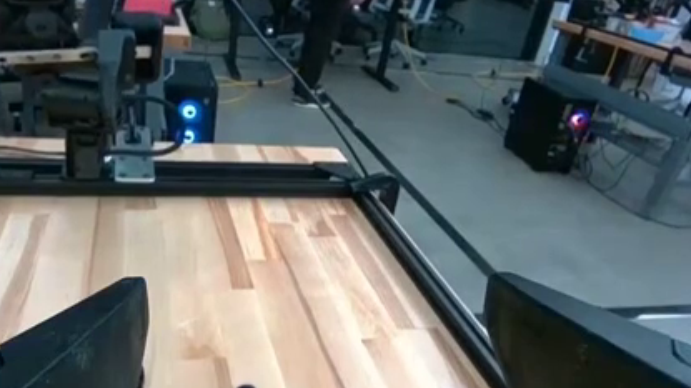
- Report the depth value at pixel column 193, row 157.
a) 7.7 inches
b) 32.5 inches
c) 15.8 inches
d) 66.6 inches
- b)
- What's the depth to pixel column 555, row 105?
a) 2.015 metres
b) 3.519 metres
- b)
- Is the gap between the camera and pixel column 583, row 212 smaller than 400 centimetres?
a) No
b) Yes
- b)
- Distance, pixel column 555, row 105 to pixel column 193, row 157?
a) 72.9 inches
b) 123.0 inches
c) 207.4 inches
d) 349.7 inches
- b)
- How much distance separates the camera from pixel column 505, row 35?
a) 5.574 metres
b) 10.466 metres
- a)
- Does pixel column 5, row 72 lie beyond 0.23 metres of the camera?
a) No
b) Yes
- b)
